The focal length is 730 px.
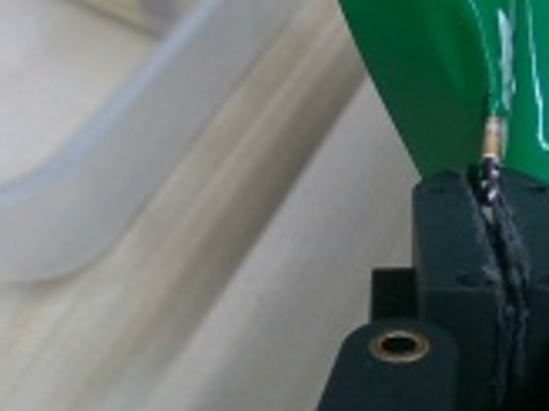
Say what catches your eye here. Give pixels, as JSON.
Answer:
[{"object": "clear plastic bin", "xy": [38, 185]}]

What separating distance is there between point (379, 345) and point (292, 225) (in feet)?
0.391

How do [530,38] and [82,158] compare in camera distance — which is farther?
[82,158]

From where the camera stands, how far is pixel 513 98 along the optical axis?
0.119 meters

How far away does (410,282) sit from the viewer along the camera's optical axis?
0.296 ft

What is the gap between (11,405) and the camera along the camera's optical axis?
0.172m

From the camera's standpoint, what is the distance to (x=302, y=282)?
181 mm

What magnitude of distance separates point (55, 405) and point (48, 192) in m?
0.054

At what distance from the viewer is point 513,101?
0.391ft

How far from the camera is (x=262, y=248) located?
7.35 inches

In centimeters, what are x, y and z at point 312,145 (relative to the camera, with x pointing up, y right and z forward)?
(1.7, 1.1, 20.1)

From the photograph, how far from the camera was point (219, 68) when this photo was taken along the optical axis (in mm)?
187

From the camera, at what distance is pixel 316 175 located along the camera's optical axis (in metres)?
0.196

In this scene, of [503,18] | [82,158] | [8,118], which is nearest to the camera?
[503,18]

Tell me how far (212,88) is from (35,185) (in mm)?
64

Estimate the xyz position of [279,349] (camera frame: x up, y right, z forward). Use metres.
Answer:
(-0.034, 0.002, 0.174)

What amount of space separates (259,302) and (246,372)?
0.017 metres

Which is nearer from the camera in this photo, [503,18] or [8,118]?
[503,18]
